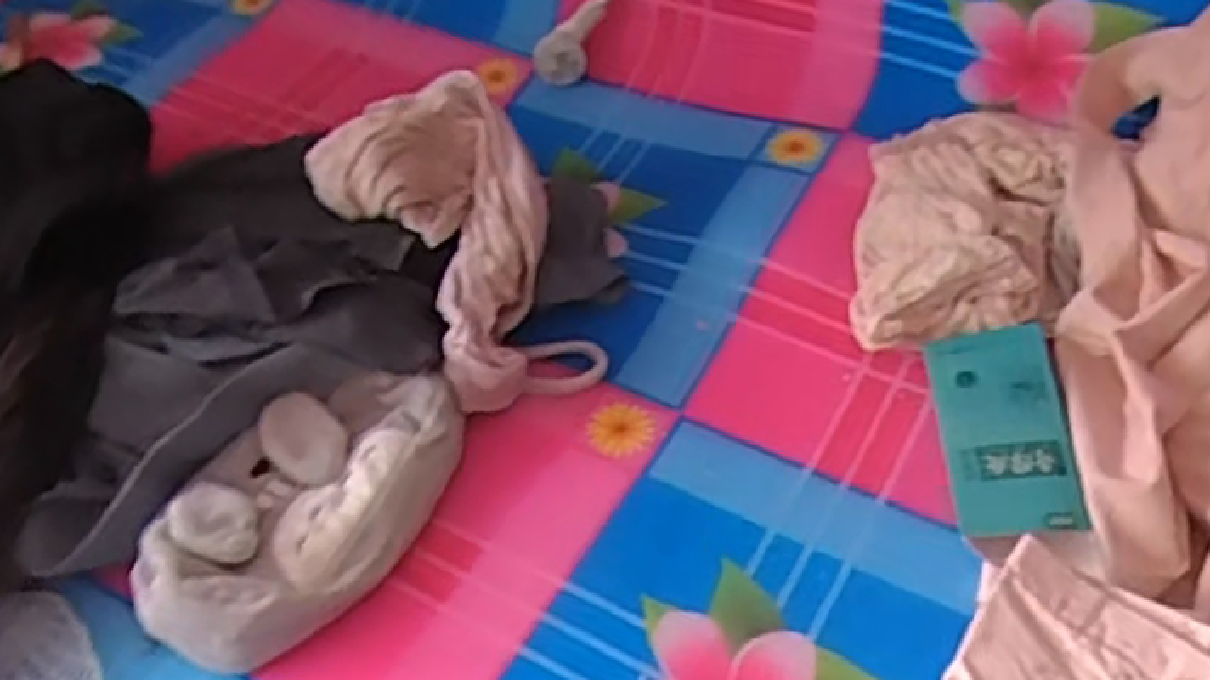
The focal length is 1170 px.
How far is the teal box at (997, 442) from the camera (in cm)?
58.4
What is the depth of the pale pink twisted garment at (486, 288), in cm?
68.1
